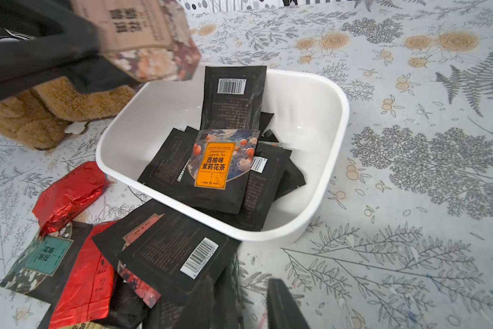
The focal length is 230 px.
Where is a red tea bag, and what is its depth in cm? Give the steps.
Pixel: (75, 191)
Edges: (54, 182), (79, 212)
Size in pixels = √((79 - 54)² + (212 - 182)²) = 39 px
Actual size ≈ 5.1 cm
Depth = focal length × actual size / size in pixels = 230 × 5.1 / 39 = 30.1 cm
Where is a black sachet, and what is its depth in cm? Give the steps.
Pixel: (234, 86)
Edges: (230, 128), (236, 67)
Size in pixels = √((236 - 230)² + (128 - 67)²) = 61 px
Actual size ≈ 6.5 cm
Depth = focal length × actual size / size in pixels = 230 × 6.5 / 61 = 24.5 cm
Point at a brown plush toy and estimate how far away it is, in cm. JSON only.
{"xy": [32, 117], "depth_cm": 35.1}
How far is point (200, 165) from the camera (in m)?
0.248
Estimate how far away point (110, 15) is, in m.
0.135
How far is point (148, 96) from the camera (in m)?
0.295
